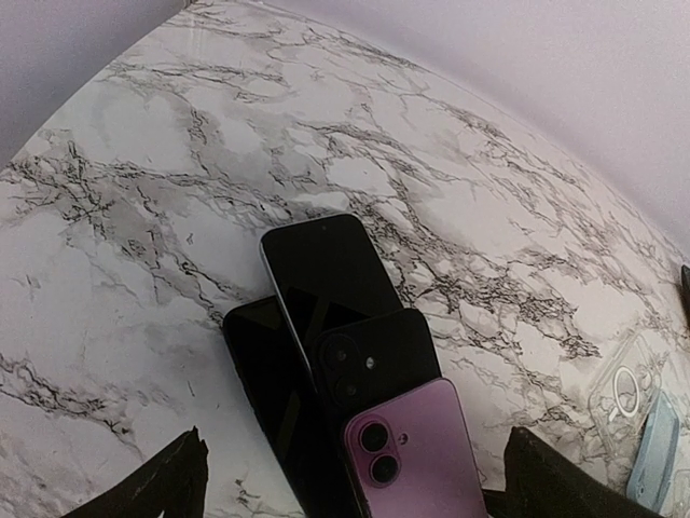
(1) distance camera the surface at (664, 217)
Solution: 20.9 inches
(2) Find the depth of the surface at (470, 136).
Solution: 14.9 inches
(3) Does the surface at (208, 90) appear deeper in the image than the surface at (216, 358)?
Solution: yes
